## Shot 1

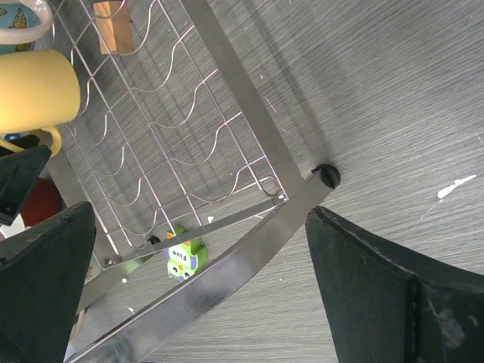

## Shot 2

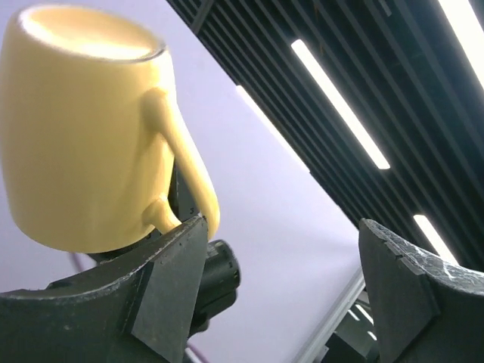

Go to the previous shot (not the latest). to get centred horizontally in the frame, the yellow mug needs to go right.
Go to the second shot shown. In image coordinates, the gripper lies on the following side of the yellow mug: right.
